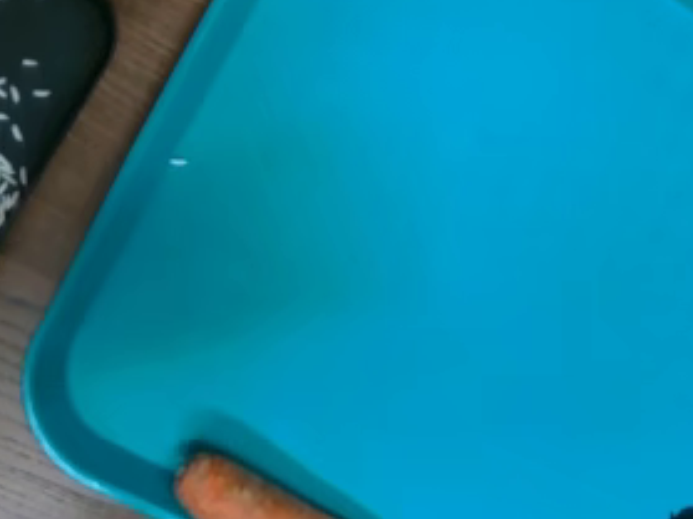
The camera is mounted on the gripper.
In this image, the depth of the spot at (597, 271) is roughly 34 cm.
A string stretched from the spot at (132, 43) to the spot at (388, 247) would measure 13 cm.
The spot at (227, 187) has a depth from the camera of 32 cm.
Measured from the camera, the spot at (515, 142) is 33 cm away.
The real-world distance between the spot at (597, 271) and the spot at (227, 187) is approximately 16 cm.
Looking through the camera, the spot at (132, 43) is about 30 cm away.
